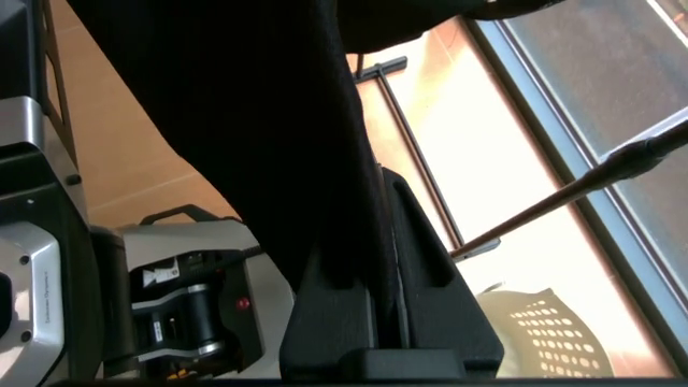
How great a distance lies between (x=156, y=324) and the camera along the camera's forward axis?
79.1 cm

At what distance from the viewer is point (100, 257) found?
1.270 feet

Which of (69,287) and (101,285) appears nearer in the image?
(69,287)

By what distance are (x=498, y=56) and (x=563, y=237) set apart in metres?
0.645

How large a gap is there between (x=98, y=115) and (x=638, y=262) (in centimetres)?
186.6

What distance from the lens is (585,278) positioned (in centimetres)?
103.9

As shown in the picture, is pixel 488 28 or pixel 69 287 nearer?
pixel 69 287

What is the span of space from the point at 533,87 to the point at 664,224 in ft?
1.888

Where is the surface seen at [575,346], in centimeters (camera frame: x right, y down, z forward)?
(61.4, 39.7, 88.7)

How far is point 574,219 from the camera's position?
108.7 cm

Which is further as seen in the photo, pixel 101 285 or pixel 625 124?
pixel 625 124

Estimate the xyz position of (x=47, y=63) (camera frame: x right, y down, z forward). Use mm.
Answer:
(-298, -133, 351)

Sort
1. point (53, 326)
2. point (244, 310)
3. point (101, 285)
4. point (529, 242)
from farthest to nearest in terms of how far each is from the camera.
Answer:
1. point (529, 242)
2. point (244, 310)
3. point (101, 285)
4. point (53, 326)

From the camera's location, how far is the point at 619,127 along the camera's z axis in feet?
3.493

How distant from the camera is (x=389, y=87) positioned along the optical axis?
1247 millimetres

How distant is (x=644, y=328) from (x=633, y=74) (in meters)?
0.733

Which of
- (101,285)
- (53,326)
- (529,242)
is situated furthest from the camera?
(529,242)

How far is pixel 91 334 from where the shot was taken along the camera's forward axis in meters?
0.302

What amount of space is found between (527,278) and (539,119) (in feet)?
1.714

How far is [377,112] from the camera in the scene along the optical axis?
1225 mm

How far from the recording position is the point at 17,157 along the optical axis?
30.6 cm

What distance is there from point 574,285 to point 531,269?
0.132 meters

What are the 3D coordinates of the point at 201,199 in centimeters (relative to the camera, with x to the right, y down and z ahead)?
(-46.3, 1.8, 116.3)
